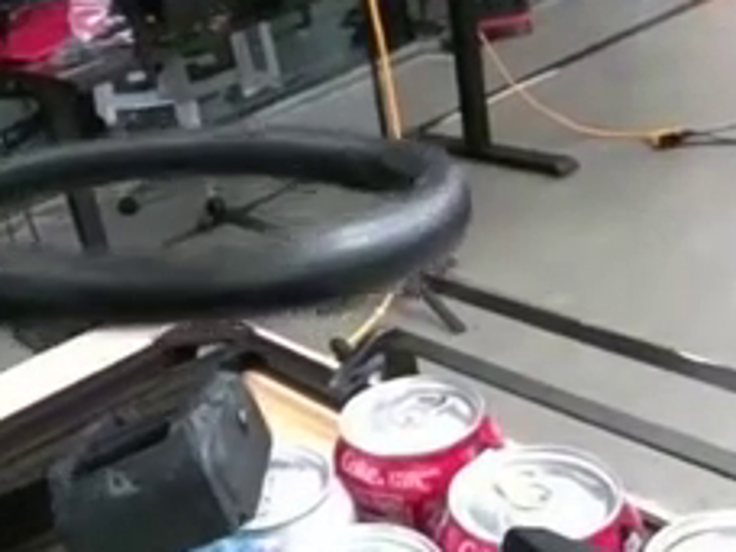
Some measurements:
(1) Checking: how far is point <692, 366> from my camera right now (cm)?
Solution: 231
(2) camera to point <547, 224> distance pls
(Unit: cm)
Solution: 304
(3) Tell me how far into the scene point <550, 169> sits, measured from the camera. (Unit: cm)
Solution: 337
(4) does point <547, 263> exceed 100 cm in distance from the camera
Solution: yes
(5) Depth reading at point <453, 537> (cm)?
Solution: 35
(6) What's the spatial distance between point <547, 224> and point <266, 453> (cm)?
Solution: 287
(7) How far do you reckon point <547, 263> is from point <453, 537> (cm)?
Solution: 252
